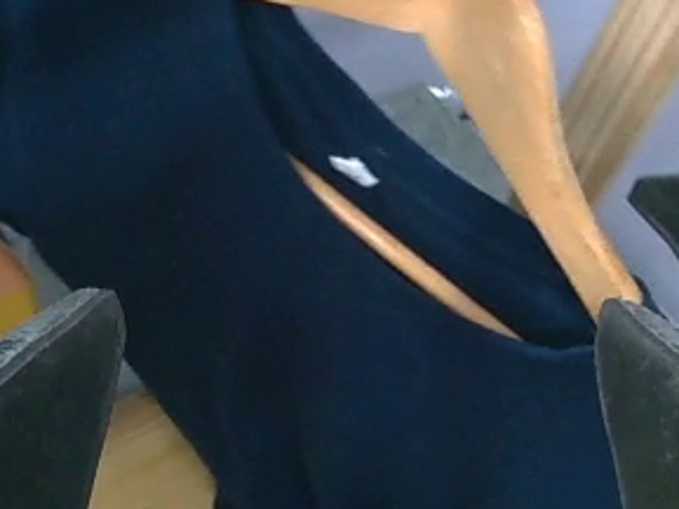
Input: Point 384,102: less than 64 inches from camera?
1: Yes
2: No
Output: 1
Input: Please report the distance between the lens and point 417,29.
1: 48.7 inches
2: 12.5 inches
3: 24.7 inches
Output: 2
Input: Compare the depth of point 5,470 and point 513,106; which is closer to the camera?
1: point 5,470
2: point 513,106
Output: 1
